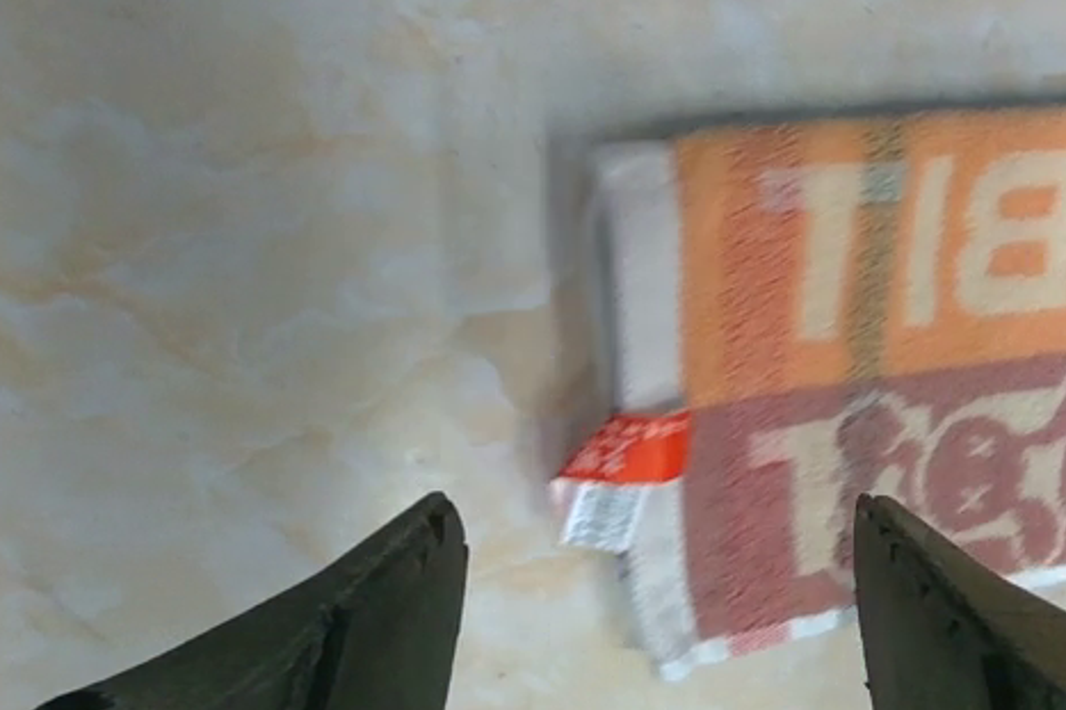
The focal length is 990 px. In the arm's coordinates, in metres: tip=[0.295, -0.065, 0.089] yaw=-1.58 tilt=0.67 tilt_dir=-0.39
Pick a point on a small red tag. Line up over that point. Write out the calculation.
Small red tag: pixel (638, 446)
Where the gripper would land: (560, 395)
Gap right in the image ≈ 0.015 m
Gap up in the image ≈ -0.011 m
Image right, in the arm's axes = (cos(yaw), sin(yaw)) = (cos(-1.58), sin(-1.58)) = (-0.009, -1.000)
Image up, in the arm's axes = (-sin(yaw), cos(yaw)) = (1.000, -0.009)
Move = gap right × image right + gap up × image up = 0.015 × (-0.009, -1.000) + (-0.011) × (1.000, -0.009) = (-0.011, -0.015) m
Target = tip + move = (0.295, -0.065) + (-0.011, -0.015) = (0.284, -0.080) m
Length of the move = √((-0.011)² + (-0.015)²) = 0.019 m
Lined up to begin with (within 0.02 m)? 0.019 < 0.02, so yes
